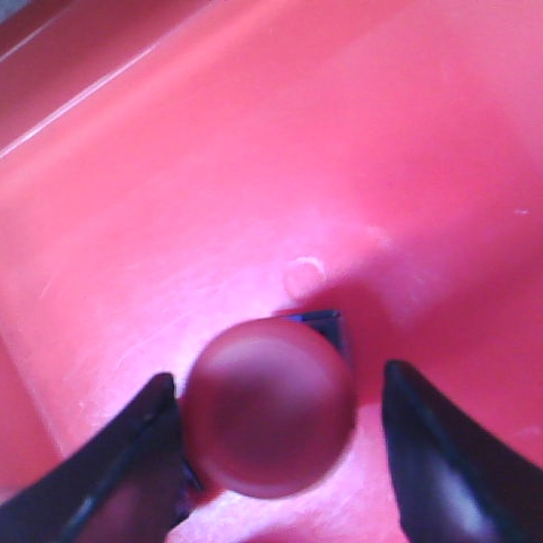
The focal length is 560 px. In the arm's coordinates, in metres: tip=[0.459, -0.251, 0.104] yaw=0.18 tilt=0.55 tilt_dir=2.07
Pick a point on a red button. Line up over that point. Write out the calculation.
Red button: at (273, 408)
Going straight down, the gripper lands at: (289, 411)
Error right in the image ≈ -0.003 m
Error up in the image ≈ 0.001 m
Image right, in the arm's axes = (cos(yaw), sin(yaw)) = (cos(0.18), sin(0.18)) = (0.984, 0.179)
Image up, in the arm's axes = (-sin(yaw), cos(yaw)) = (-0.179, 0.984)
Move = error right × image right + error up × image up = -0.003 × (0.984, 0.179) + 0.001 × (-0.179, 0.984) = (-0.003, 0.000) m
New position = tip + move = (0.459, -0.251) + (-0.003, 0.000) = (0.456, -0.251) m
Distance to move = √((-0.003)² + 0.000²) = 0.003 m
Lined up to begin with (within 0.02 m)? 0.003 < 0.02, so yes
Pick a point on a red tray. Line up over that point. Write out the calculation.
Red tray: at (144, 170)
Going straight down, the gripper lands at: (289, 411)
Error right in the image ≈ -0.068 m
Error up in the image ≈ 0.080 m
Image right, in the arm's axes = (cos(yaw), sin(yaw)) = (cos(0.18), sin(0.18)) = (0.984, 0.179)
Image up, in the arm's axes = (-sin(yaw), cos(yaw)) = (-0.179, 0.984)
Move = error right × image right + error up × image up = -0.068 × (0.984, 0.179) + 0.080 × (-0.179, 0.984) = (-0.081, 0.067) m
New position = tip + move = (0.459, -0.251) + (-0.081, 0.067) = (0.378, -0.184) m
Distance to move = √((-0.081)² + 0.067²) = 0.105 m
Lined up to begin with (within 0.02 m)? 0.105 ≥ 0.02, so no
